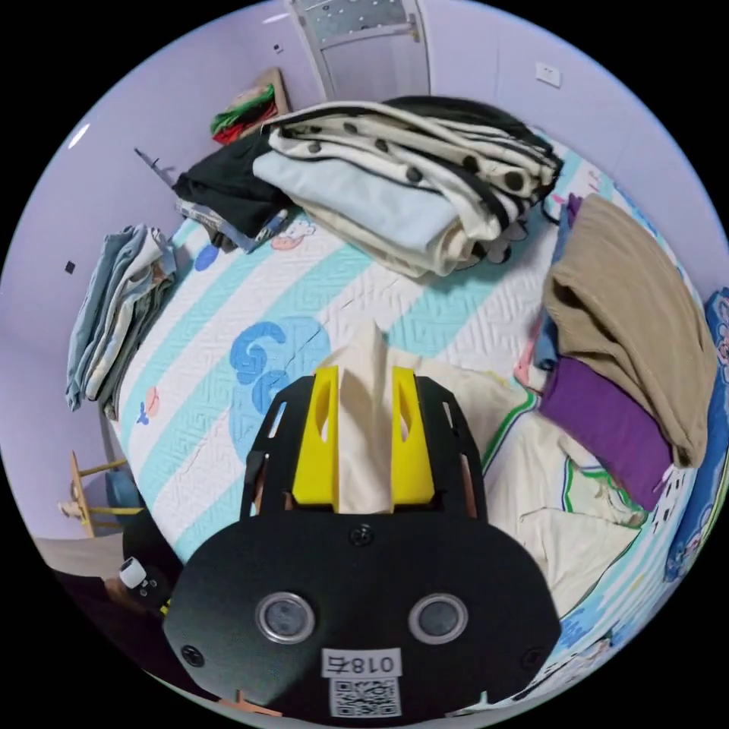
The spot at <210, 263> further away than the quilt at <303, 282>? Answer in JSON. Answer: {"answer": true}
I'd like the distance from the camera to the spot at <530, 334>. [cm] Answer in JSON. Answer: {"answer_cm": 19.8}
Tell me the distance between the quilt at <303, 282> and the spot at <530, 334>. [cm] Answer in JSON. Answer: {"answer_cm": 28.5}
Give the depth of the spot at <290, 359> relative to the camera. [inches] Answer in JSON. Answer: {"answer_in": 9.5}
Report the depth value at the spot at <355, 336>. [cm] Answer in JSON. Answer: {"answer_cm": 23.2}
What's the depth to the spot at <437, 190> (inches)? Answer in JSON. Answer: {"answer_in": 5.8}
